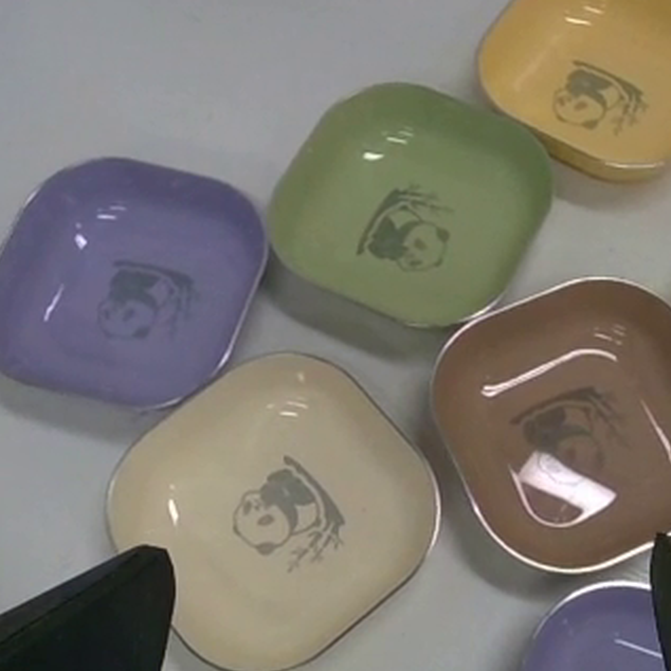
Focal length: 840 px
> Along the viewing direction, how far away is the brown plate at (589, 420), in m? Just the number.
0.448
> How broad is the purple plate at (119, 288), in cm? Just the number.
13.4
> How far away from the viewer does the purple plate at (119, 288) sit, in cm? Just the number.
47.8
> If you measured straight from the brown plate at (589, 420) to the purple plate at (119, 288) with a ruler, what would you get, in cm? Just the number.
27.6
